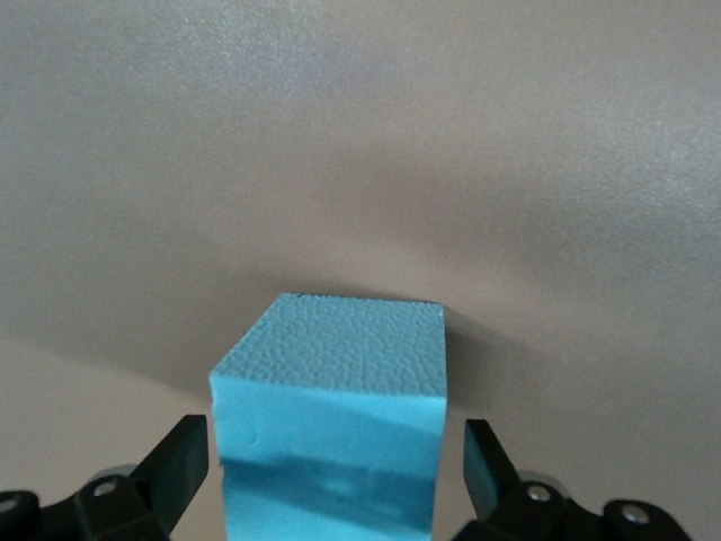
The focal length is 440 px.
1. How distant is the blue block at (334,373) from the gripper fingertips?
Distance from the claw tips to the blue block at (334,373) is estimated at 64 millimeters.
